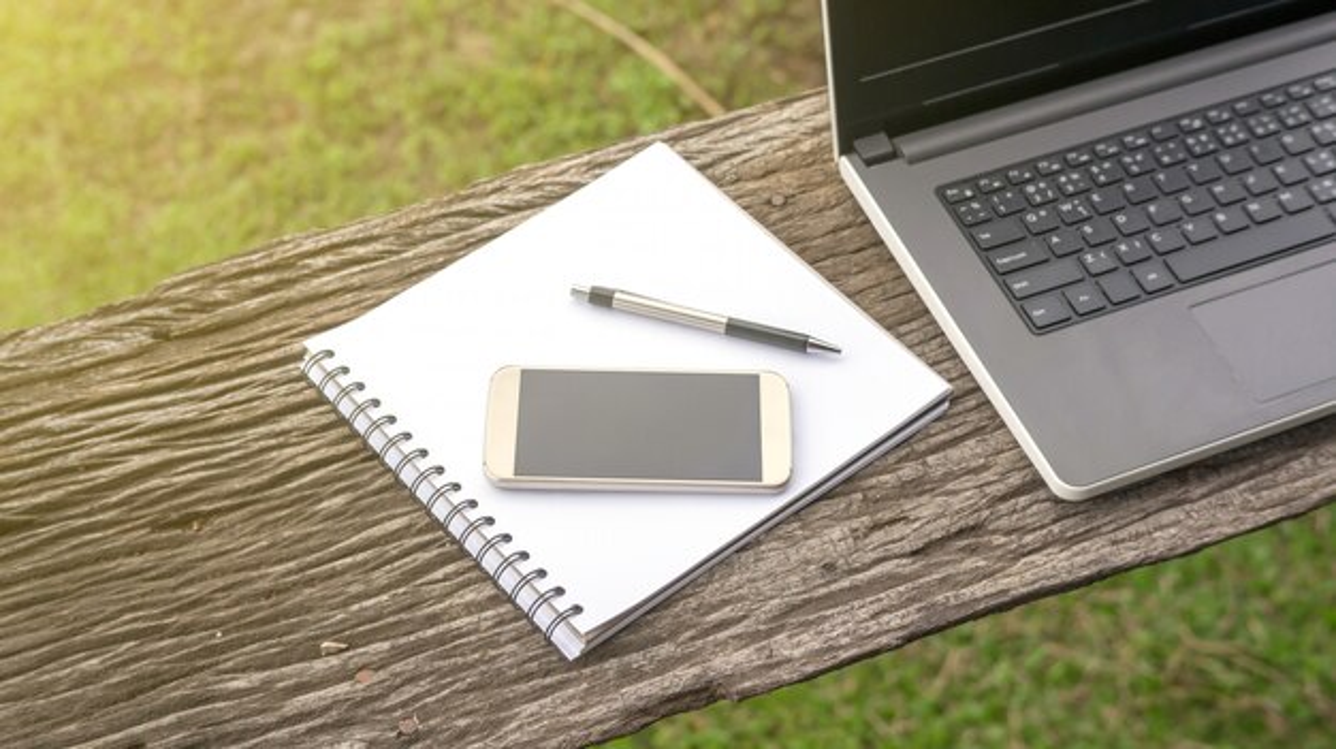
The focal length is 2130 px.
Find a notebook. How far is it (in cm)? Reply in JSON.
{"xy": [541, 323], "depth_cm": 104.8}
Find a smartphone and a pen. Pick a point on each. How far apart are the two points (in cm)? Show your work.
Smartphone: at (639, 429), depth ≈ 100.0 cm
Pen: at (701, 319), depth ≈ 103.9 cm
Offset across the image ≈ 6.1 cm
Depth offset = 103.9 − 100.0 = 3.9 cm
Straight-line distance = √(offset across the image² + depth offset²) = √(6.1² + 3.9²) = 7.2 cm
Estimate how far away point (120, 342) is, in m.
1.08
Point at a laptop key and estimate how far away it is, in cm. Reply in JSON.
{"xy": [1251, 246], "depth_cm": 104.9}
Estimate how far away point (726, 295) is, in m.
1.05
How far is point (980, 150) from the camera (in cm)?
107.7
